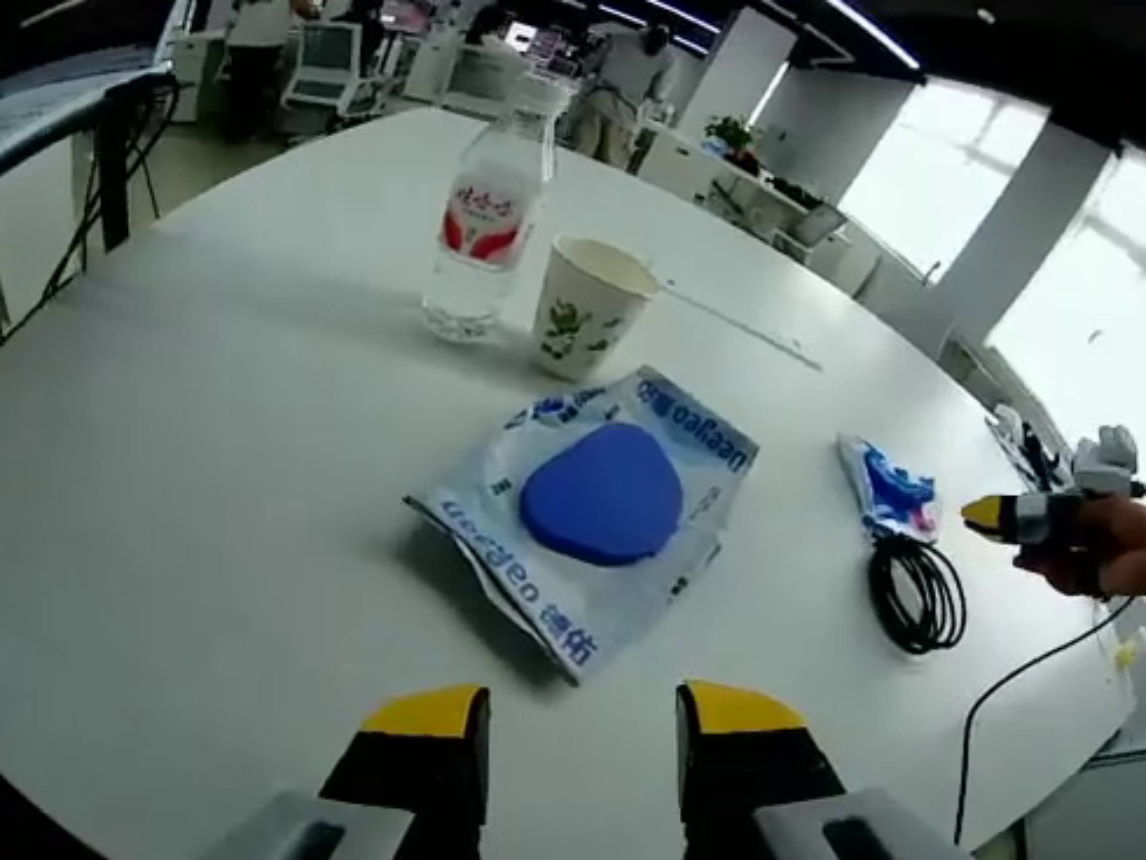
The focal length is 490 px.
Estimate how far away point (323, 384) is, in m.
0.243
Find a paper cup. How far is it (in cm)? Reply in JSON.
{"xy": [597, 288], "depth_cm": 27.0}
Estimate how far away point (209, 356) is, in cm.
21.9
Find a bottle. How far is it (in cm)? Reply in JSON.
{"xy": [499, 190], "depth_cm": 23.3}
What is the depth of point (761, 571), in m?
0.286
